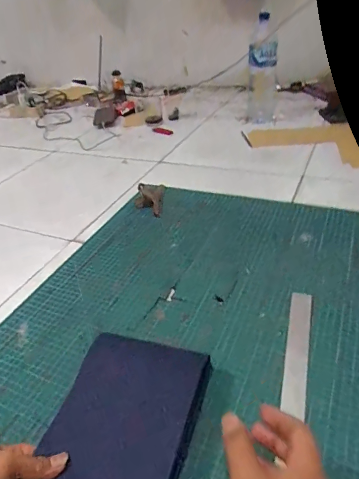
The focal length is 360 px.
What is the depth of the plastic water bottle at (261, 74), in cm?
111.7
